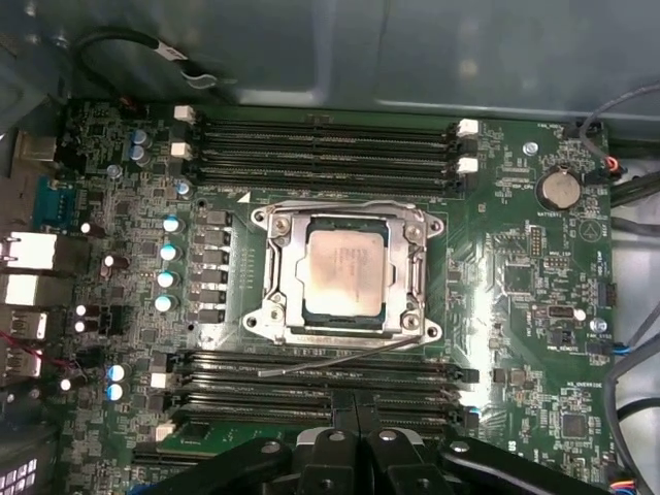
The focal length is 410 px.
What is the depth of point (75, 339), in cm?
21.1
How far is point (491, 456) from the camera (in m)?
0.10
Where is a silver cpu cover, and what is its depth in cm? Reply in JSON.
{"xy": [344, 278], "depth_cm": 20.8}
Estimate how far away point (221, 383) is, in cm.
20.7
